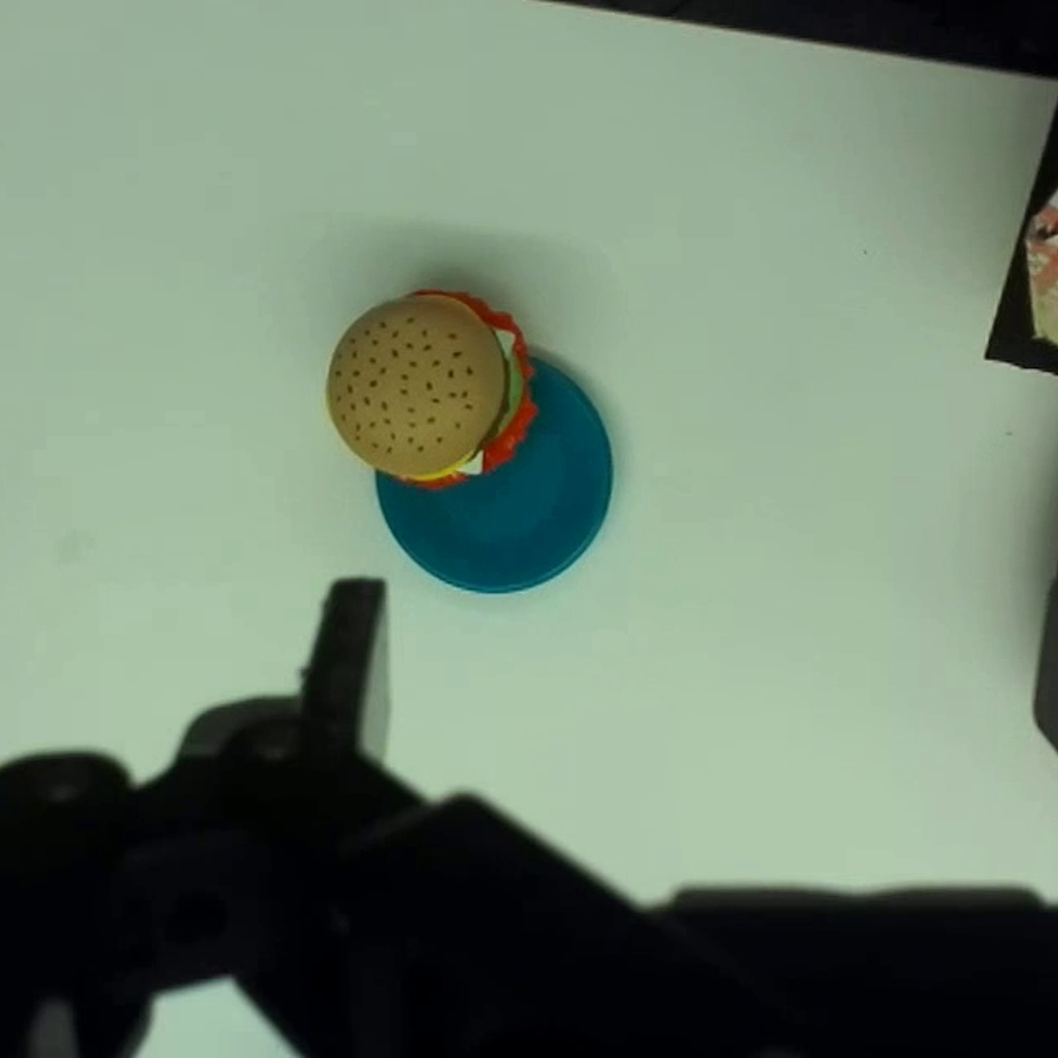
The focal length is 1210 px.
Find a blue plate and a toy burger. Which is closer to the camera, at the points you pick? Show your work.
Blue plate: at (495, 531), depth ≈ 50.0 cm
Toy burger: at (428, 366), depth ≈ 43.4 cm
Depths: 43.4 < 50.0
Closer to the camera: toy burger
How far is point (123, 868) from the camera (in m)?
0.106
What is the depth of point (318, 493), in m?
0.521
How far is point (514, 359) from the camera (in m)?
0.465
